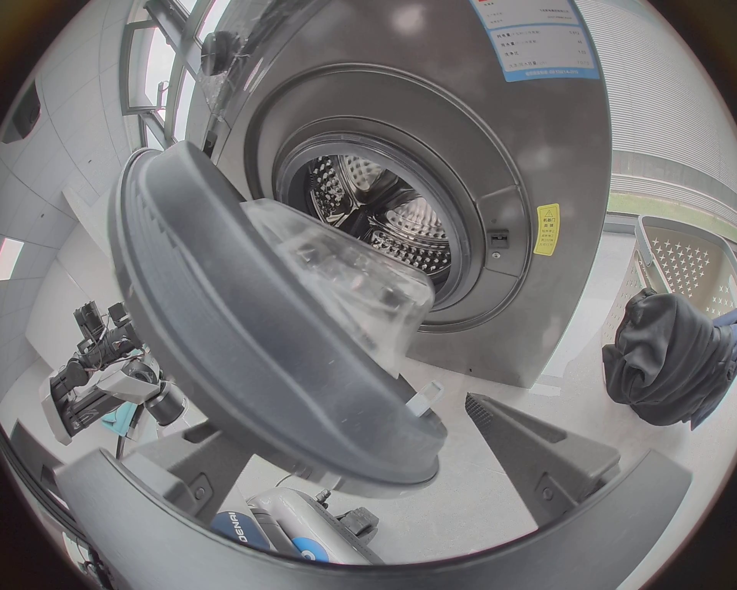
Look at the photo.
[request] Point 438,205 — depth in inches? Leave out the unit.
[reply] 7.0
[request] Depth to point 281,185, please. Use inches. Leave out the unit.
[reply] 10.2
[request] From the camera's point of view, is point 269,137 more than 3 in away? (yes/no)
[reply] Yes
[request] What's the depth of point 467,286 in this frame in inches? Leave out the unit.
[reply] 9.6
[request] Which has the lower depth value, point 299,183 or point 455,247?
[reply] point 455,247
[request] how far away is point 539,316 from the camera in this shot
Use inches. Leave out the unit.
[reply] 8.1
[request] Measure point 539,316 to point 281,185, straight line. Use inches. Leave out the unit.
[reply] 15.6
